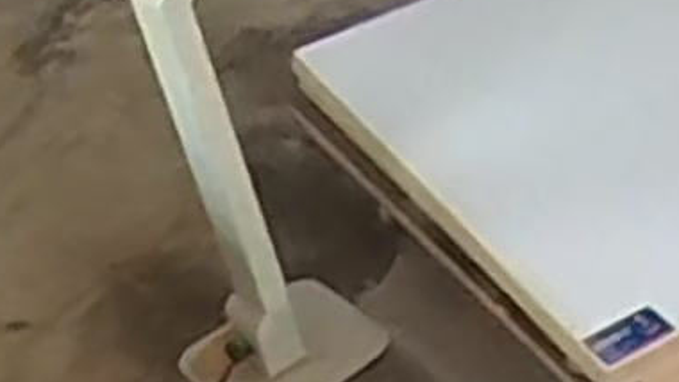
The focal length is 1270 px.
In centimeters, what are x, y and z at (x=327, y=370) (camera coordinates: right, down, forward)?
(-1.8, 29.1, 209.4)

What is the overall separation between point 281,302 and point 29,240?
0.710 meters

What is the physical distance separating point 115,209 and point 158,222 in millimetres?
109

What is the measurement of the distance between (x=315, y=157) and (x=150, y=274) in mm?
413

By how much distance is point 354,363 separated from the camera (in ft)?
6.940

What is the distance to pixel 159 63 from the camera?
6.197 ft

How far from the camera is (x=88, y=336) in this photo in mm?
2324

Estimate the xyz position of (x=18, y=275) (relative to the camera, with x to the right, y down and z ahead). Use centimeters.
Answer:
(-61.0, 16.1, 252.6)

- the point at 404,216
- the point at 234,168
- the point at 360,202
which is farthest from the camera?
the point at 360,202

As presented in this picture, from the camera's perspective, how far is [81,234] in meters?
2.629

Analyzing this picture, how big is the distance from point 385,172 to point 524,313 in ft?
1.427

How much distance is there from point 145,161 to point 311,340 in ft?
2.612

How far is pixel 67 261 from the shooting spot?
2606 mm

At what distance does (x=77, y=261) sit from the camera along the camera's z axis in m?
2.619

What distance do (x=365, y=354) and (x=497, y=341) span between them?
0.730 feet

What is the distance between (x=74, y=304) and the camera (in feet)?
8.520

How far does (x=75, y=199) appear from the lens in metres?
2.624

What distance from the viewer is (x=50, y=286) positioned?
8.443 feet

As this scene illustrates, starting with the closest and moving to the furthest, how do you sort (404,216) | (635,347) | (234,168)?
1. (635,347)
2. (234,168)
3. (404,216)

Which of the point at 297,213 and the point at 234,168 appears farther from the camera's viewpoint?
the point at 297,213

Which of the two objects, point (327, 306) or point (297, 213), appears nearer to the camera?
point (327, 306)

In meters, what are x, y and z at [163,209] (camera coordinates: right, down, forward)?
(-0.368, 0.038, 2.738)

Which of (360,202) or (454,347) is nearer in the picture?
(454,347)
